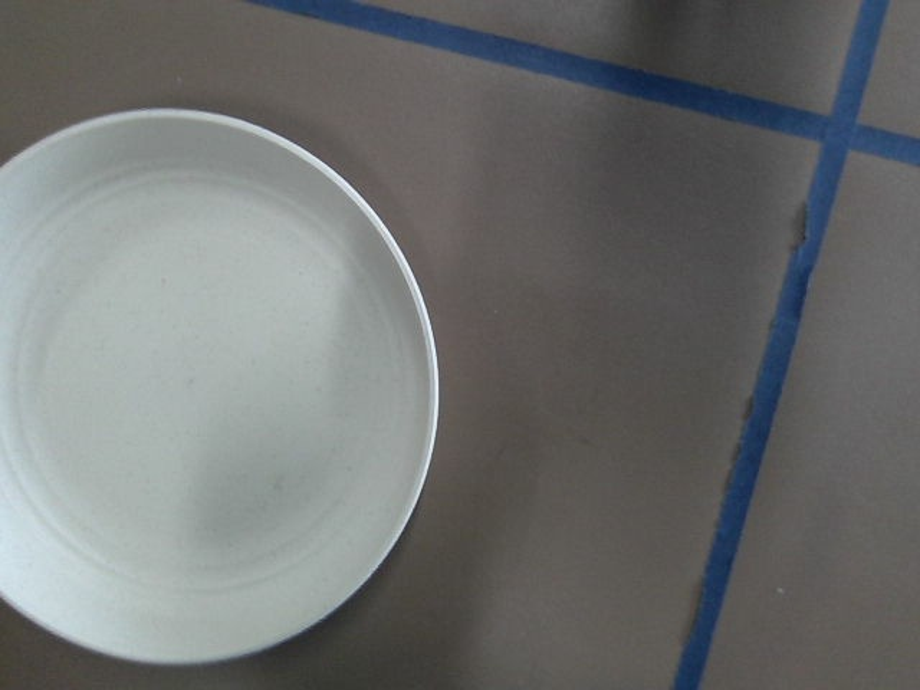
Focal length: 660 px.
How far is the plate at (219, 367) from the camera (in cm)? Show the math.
Real size ≈ 20.8 cm
Edge pixels: (219, 115), (219, 659)
Size in the image = 659 - 115 = 544 px
Depth = focal length · real size / size in the image = 660 · 20.8 / 544 = 25.2 cm
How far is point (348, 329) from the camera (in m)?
0.262
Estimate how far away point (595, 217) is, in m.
0.259
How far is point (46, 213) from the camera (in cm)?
25.3
